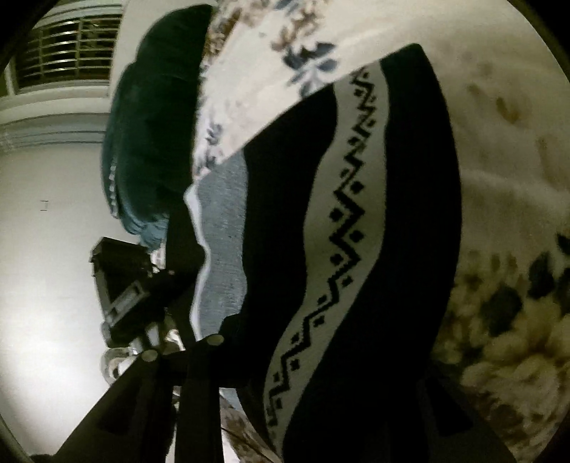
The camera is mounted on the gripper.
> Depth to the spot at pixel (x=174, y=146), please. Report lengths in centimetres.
The camera is 38.4 centimetres from the spot at pixel (x=174, y=146).
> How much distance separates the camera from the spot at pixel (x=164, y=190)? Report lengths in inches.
I'd say 15.3 inches.
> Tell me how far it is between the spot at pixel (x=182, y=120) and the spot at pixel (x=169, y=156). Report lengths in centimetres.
Around 9.1 centimetres.
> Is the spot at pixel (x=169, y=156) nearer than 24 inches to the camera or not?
yep
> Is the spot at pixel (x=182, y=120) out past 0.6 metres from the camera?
nope
